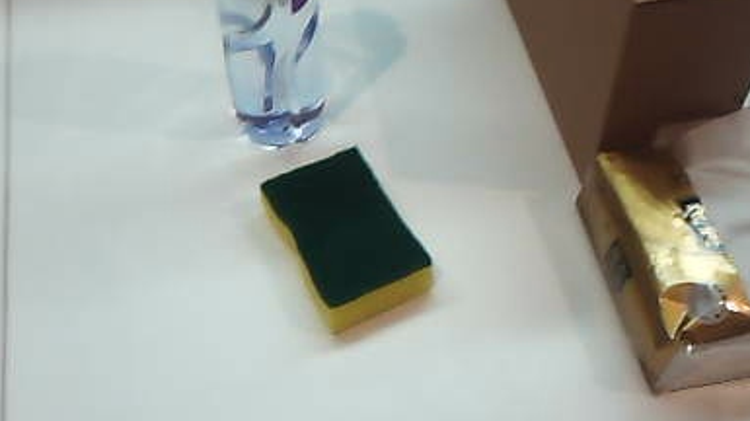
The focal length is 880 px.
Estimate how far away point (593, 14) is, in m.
0.513
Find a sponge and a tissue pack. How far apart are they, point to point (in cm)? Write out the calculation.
Sponge: at (363, 260), depth ≈ 52.3 cm
Tissue pack: at (696, 328), depth ≈ 47.0 cm
Gap in the image plane ≈ 18.2 cm
Depth gap = 52.3 − 47.0 = 5.3 cm
Total distance = √(gap in the image plane² + depth gap²) = √(18.2² + 5.3²) = 19.0 cm
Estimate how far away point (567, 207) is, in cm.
58.6
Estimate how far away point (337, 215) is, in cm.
54.2
